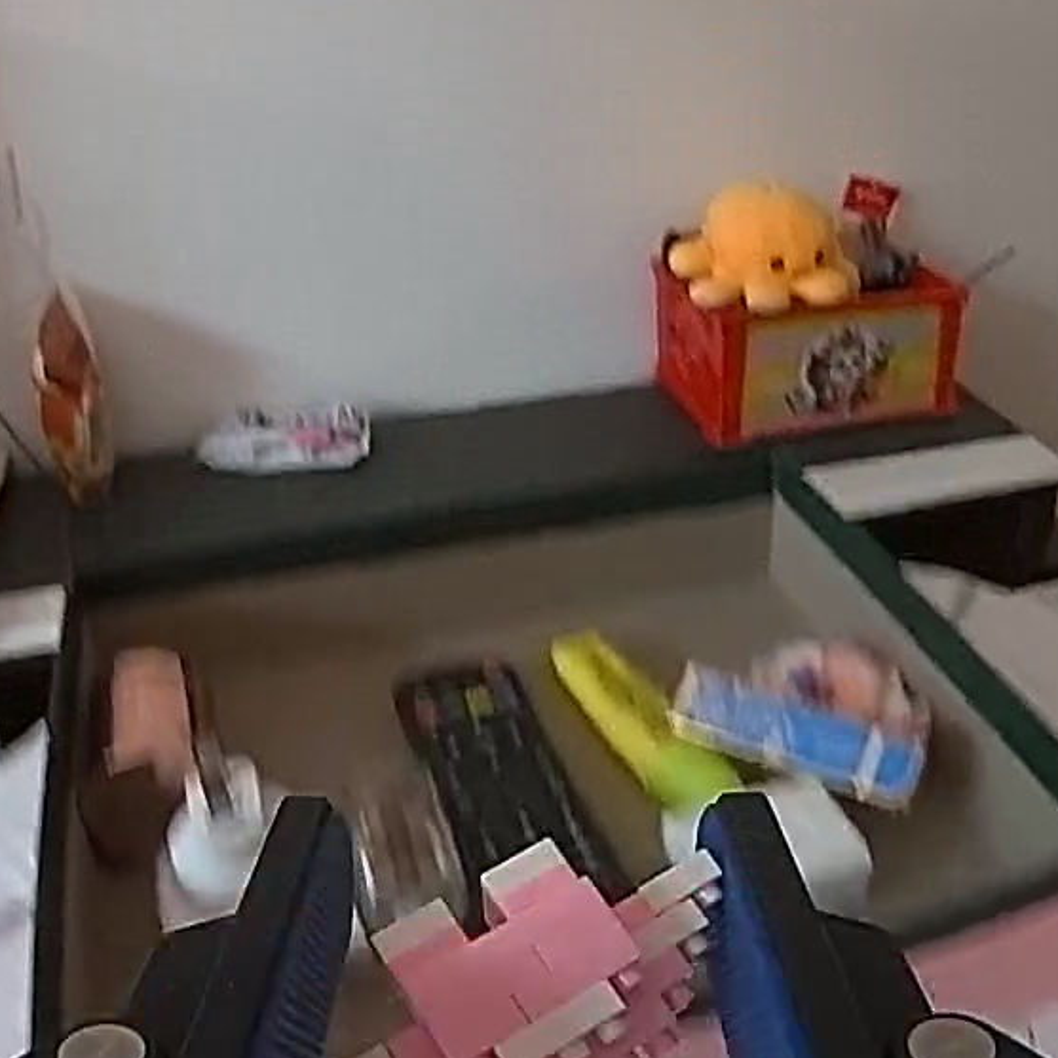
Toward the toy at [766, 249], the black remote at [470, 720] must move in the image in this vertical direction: up.
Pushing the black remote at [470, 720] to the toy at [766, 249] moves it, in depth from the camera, farther
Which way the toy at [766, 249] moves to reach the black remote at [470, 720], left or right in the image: left.
